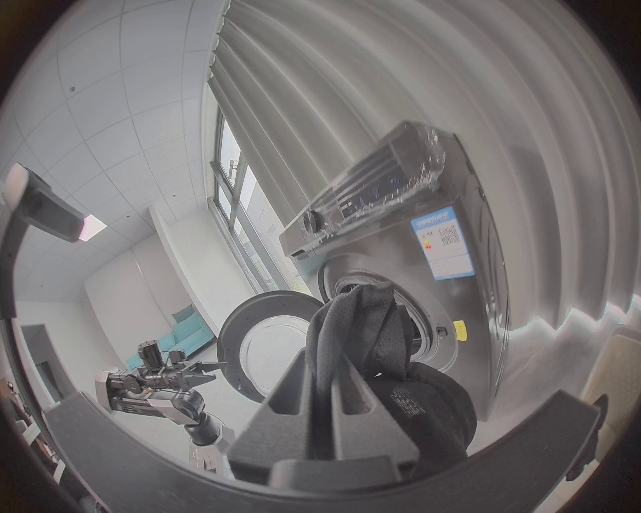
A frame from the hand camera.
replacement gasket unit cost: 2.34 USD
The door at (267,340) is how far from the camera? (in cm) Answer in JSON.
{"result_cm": 52.0}
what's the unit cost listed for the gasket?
2.34 USD
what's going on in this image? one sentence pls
A gripper holds a dark cloth in front of an open front-loading washing machine, with a robot arm off to the left and a curtain behind.
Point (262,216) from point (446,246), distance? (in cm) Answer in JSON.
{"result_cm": 250.7}
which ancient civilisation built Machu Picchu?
The Inca built Machu Picchu.
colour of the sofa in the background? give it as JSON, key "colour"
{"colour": "teal"}
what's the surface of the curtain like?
It hangs in tall, wavy vertical folds.
